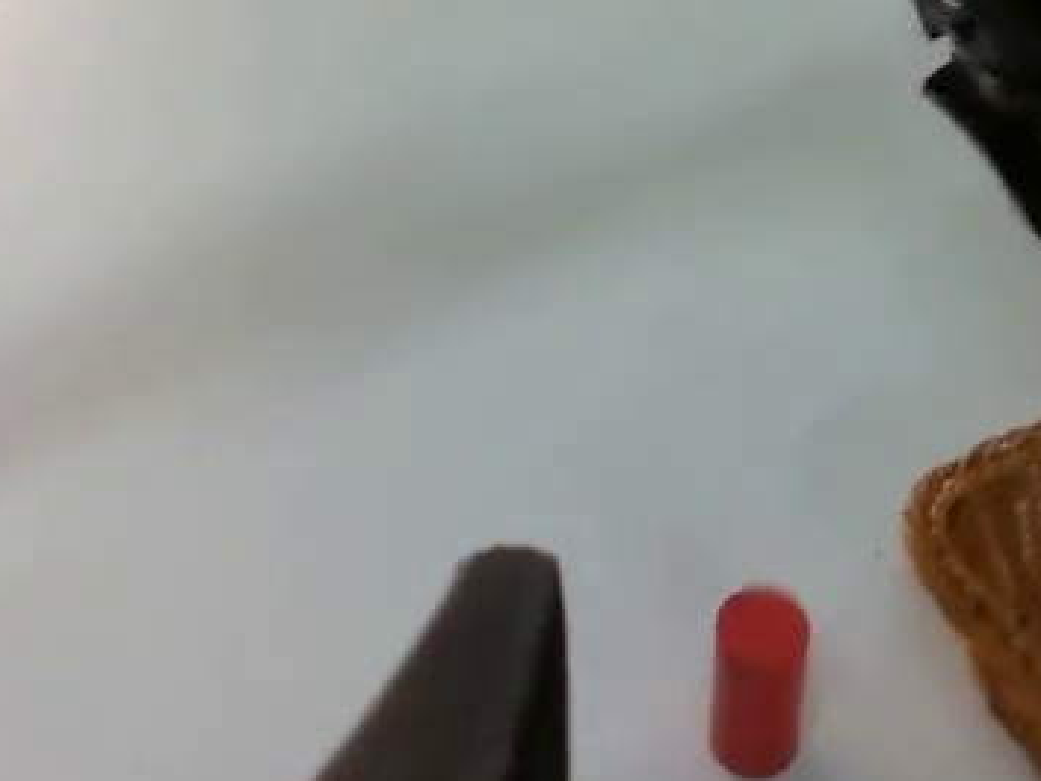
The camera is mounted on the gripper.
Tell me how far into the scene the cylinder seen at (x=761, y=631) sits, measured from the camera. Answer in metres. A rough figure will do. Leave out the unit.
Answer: 0.55
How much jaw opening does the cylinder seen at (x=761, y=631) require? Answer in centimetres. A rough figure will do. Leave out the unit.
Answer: 3
